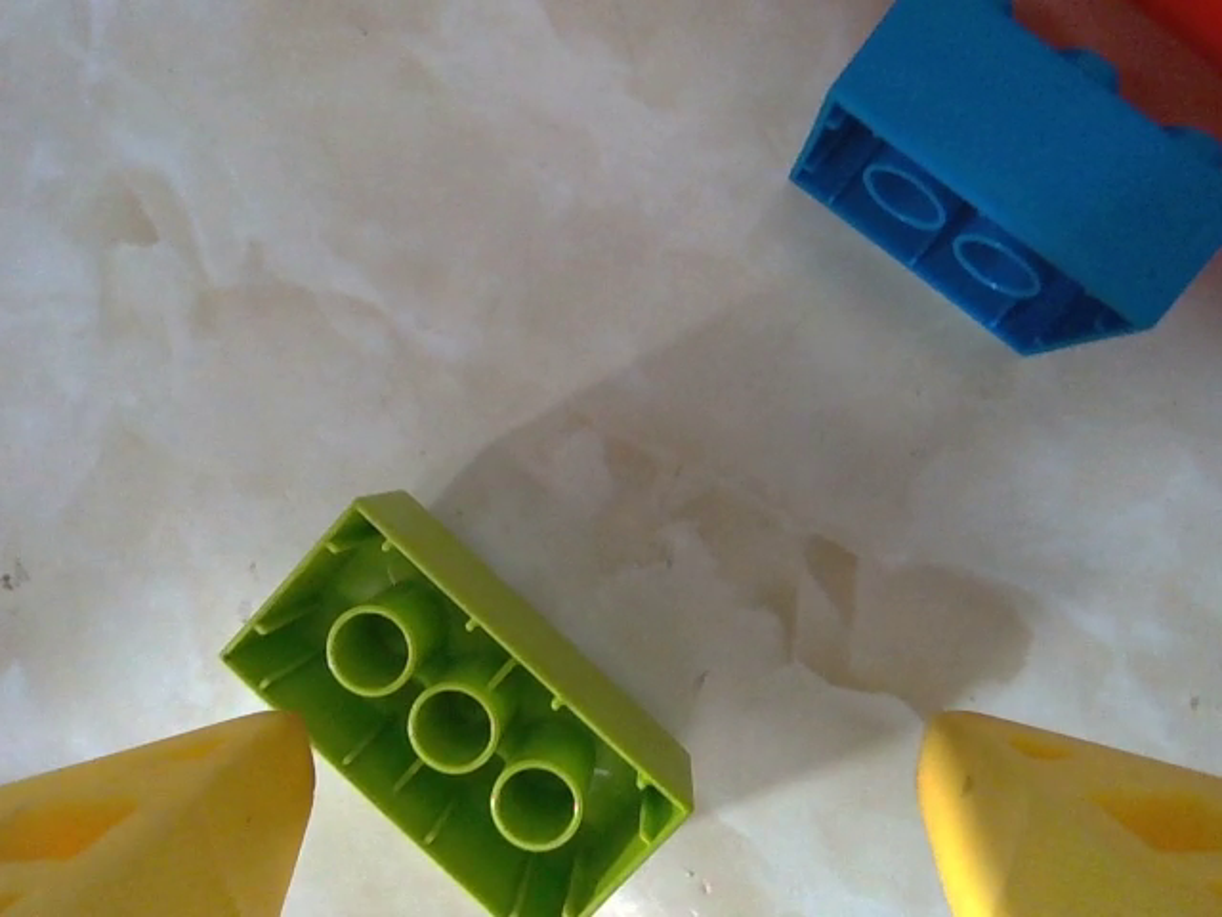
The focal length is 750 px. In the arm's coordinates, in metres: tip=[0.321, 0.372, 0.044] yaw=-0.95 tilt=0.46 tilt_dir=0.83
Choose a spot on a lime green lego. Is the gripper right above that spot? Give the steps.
Lime green lego: at (461, 728)
Spot straight below the gripper: (627, 706)
Error right in the image ~ -0.025 m
Error up in the image ~ -0.003 m
Image right, in the arm's axes = (cos(yaw), sin(yaw)) = (cos(-0.95), sin(-0.95)) = (0.582, -0.813)
Image up, in the arm's axes = (-sin(yaw), cos(yaw)) = (0.813, 0.582)
Move = error right * image right + error up * image up = -0.025 * (0.582, -0.813) + (-0.003) * (0.813, 0.582) = (-0.017, 0.019) m
New position = tip + move = (0.321, 0.372) + (-0.017, 0.019) = (0.304, 0.391) m
Length of the move = sqrt((-0.017)**2 + 0.019**2) = 0.025 m
Lined up (within 0.02 m)? 0.025 >= 0.02, so no
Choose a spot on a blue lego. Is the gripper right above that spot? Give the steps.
Blue lego: at (1003, 182)
Spot straight below the gripper: (627, 706)
Error right in the image ~ 0.047 m
Error up in the image ~ 0.069 m
Image right, in the arm's axes = (cos(yaw), sin(yaw)) = (cos(-0.95), sin(-0.95)) = (0.582, -0.813)
Image up, in the arm's axes = (-sin(yaw), cos(yaw)) = (0.813, 0.582)
Move = error right * image right + error up * image up = 0.047 * (0.582, -0.813) + 0.069 * (0.813, 0.582) = (0.083, 0.002) m
New position = tip + move = (0.321, 0.372) + (0.083, 0.002) = (0.404, 0.374) m
Length of the move = sqrt(0.083**2 + 0.002**2) = 0.083 m
Lined up (within 0.02 m)? 0.083 >= 0.02, so no
